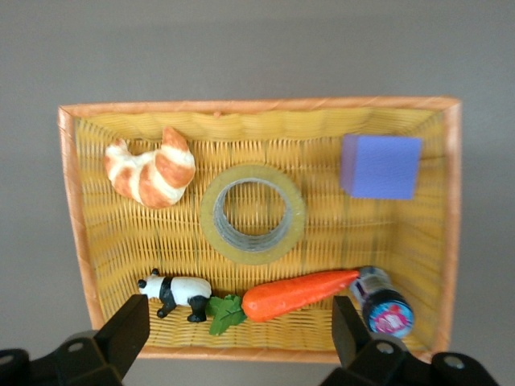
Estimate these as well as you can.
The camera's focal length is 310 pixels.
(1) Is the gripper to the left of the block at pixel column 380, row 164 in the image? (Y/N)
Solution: Y.
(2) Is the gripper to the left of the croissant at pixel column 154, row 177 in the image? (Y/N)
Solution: N.
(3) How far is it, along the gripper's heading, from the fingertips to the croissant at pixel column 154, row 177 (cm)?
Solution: Approx. 17.2 cm.
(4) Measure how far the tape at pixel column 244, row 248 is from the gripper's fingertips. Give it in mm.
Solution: Approx. 181 mm.
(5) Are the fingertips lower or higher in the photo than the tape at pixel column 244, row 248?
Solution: Lower.
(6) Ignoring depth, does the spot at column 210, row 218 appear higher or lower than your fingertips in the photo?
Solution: Higher.
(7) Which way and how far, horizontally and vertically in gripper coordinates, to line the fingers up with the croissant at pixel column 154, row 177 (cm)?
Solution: Left 10.1 cm, then up 6.8 cm.
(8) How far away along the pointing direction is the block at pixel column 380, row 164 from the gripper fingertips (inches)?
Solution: Approx. 5.7 in.
